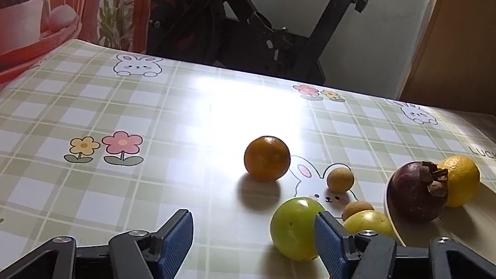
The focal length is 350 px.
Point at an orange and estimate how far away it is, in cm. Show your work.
Location: (267, 158)
Endpoints: (244, 158), (290, 158)
Size in the image = 290 - 244 = 46 px
Physical size ≈ 4.3 cm
Depth = focal length * physical size / size in the image = 350 * 4.3 / 46 = 32.7 cm
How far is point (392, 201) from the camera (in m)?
0.307
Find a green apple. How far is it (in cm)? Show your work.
Location: (293, 221)
Endpoints: (292, 259), (298, 197)
Size in the image = sqrt((298 - 292)^2 + (259 - 197)^2) = 62 px
Physical size ≈ 4.6 cm
Depth = focal length * physical size / size in the image = 350 * 4.6 / 62 = 26.0 cm
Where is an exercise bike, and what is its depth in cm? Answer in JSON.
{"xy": [190, 27], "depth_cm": 122.9}
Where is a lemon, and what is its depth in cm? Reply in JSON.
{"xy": [462, 169], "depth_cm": 31.3}
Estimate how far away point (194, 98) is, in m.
0.432
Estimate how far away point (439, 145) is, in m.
0.464
